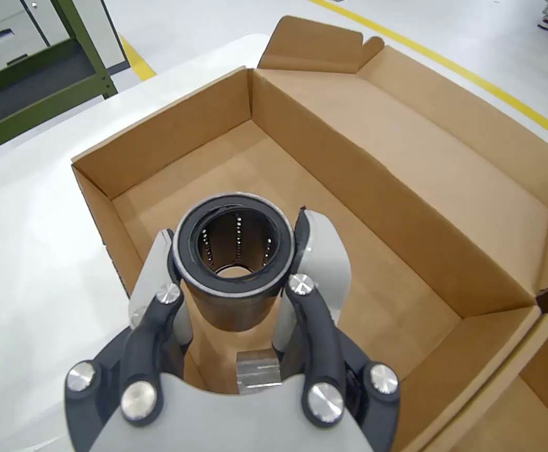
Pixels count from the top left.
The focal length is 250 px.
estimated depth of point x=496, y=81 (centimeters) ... 130.5
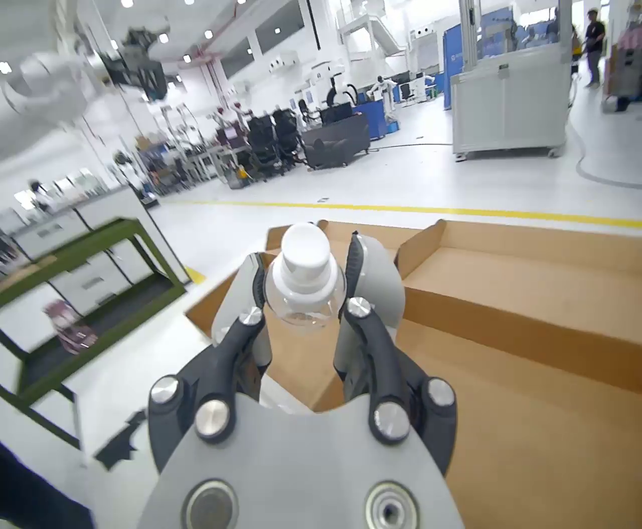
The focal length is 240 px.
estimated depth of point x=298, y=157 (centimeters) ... 413.4
